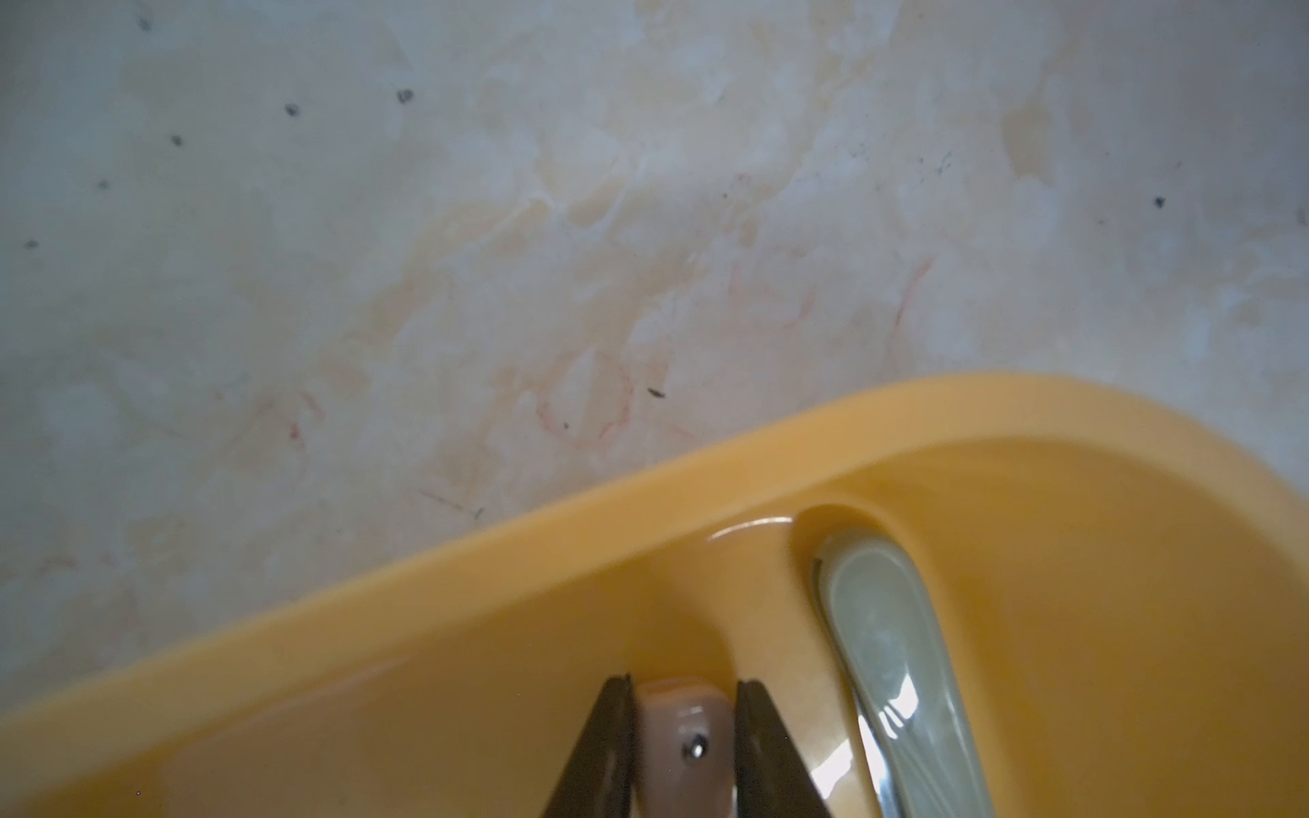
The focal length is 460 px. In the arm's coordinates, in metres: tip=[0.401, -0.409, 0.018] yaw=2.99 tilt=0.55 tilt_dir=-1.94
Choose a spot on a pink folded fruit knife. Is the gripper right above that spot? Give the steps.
Pink folded fruit knife: pixel (684, 720)
Going straight down, the gripper lands at: (663, 680)
Gap right in the image ≈ 0.001 m
Gap up in the image ≈ 0.002 m
Image right, in the arm's axes = (cos(yaw), sin(yaw)) = (cos(2.99), sin(2.99)) = (-0.989, 0.151)
Image up, in the arm's axes = (-sin(yaw), cos(yaw)) = (-0.151, -0.989)
Move = gap right × image right + gap up × image up = 0.001 × (-0.989, 0.151) + 0.002 × (-0.151, -0.989) = (-0.001, -0.002) m
Target = tip + move = (0.401, -0.409) + (-0.001, -0.002) = (0.400, -0.411) m
Length of the move = √((-0.001)² + (-0.002)²) = 0.002 m
Lined up (within 0.02 m)? 0.002 < 0.02, so yes
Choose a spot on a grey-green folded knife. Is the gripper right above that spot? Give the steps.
Grey-green folded knife: pixel (892, 665)
Going straight down, the gripper lands at: (663, 680)
Gap right in the image ≈ 0.039 m
Gap up in the image ≈ 0.008 m
Image right, in the arm's axes = (cos(yaw), sin(yaw)) = (cos(2.99), sin(2.99)) = (-0.989, 0.151)
Image up, in the arm's axes = (-sin(yaw), cos(yaw)) = (-0.151, -0.989)
Move = gap right × image right + gap up × image up = 0.039 × (-0.989, 0.151) + 0.008 × (-0.151, -0.989) = (-0.040, -0.002) m
Target = tip + move = (0.401, -0.409) + (-0.040, -0.002) = (0.361, -0.411) m
Length of the move = √((-0.040)² + (-0.002)²) = 0.040 m
Lined up (within 0.02 m)? 0.040 ≥ 0.02, so no
